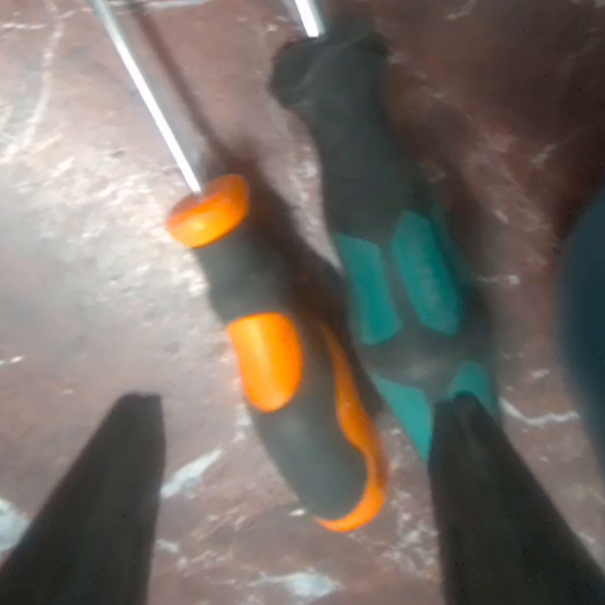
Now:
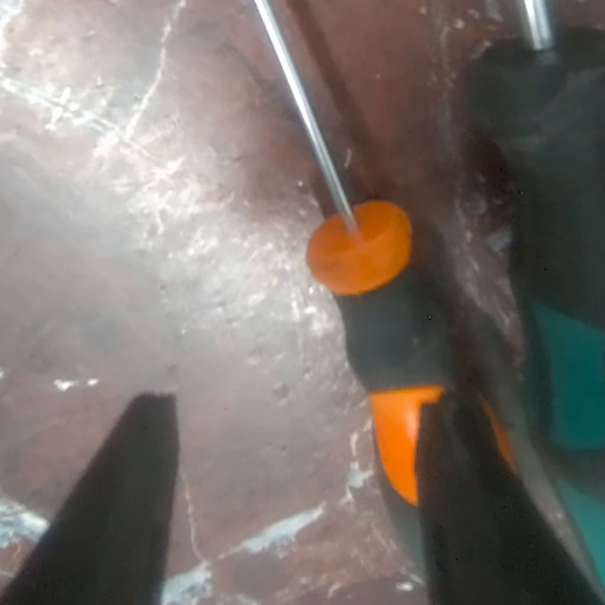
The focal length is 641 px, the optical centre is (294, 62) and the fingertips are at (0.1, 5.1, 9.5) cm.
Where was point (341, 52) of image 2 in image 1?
[183, 60]
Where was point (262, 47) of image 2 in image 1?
[119, 63]
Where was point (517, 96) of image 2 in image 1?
[288, 72]
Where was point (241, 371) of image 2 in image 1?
[137, 334]
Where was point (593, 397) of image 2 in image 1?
[380, 299]
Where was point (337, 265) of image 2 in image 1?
[185, 225]
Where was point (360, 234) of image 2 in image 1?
[206, 200]
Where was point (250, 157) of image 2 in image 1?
[124, 151]
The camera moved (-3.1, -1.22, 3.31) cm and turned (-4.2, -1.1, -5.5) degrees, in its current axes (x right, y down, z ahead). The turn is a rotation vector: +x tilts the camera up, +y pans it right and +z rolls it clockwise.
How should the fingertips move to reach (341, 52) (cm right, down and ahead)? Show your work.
Match in image 1: (183, 60)
Lens distortion: small
Without the rotation = (183, 60) rotated by (4.2, 1.1, 5.5) degrees = (198, 3)
Shift in x = 198 - 341 = -143 px
Pixels from centre = 198 - 294 = -96 px
Depth = (focal length × move right - pixels from centre × move ahead) / shift = (641 × (-3.1) - (-96) × 3.31) / (-143) = (-1987.1 - (-317.76)) / (-143) = -1669.34 / (-143) = 11.7 cm
Right of the camera = (x - centre x) × depth / focal length = (341 - 294) × 11.7 / 641 = 0.9 cm
Down from the camera = (y - centre y) × depth / focal length = (52 - 62) × 11.7 / 641 = -0.2 cm
From the fingertips = (right, down, depth) - fingertips = (0.9, -0.2, 11.7) - (0.1, 5.1, 9.5) = (0.8, -5.3, 2.2) cm
If I closed now, would that point be between the fingertips? no
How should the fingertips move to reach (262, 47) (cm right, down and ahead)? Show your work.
Match in image 1: (119, 63)
Lens distortion: small
Without the rotation = (119, 63) rotated by (4.2, 1.1, 5.5) degrees = (135, 0)
Shift in x = 135 - 262 = -127 px
Pixels from centre = 135 - 294 = -159 px
Depth = (focal length × move right - pixels from centre × move ahead) / shift = (641 × (-3.1) - (-159) × 3.31) / (-127) = (-1987.1 - (-526.29)) / (-127) = -1460.81 / (-127) = 11.5 cm
Right of the camera = (x - centre x) × depth / focal length = (262 - 294) × 11.5 / 641 = -0.6 cm
Down from the camera = (y - centre y) × depth / focal length = (47 - 62) × 11.5 / 641 = -0.3 cm
From the fingertips = (right, down, depth) - fingertips = (-0.6, -0.3, 11.5) - (0.1, 5.1, 9.5) = (-0.7, -5.4, 2.0) cm
If I closed now, would that point be between the fingertips? no
